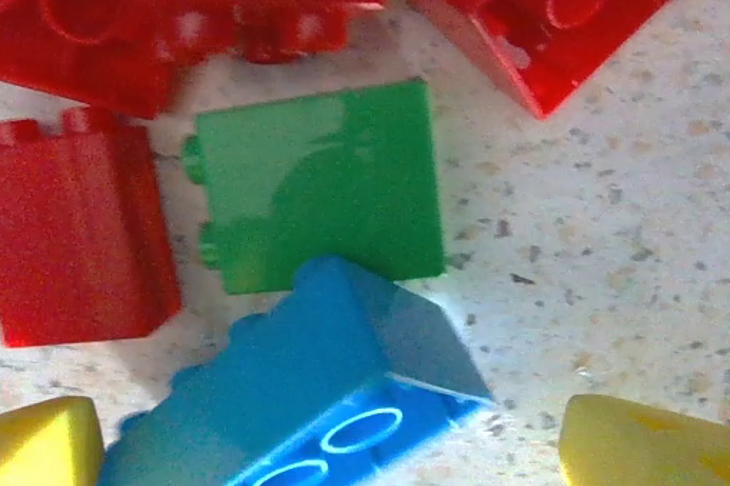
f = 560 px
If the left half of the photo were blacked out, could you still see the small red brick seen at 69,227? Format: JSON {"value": "no"}
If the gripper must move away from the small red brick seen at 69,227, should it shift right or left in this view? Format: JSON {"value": "right"}
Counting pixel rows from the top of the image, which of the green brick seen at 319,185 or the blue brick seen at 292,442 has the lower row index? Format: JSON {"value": "the green brick"}
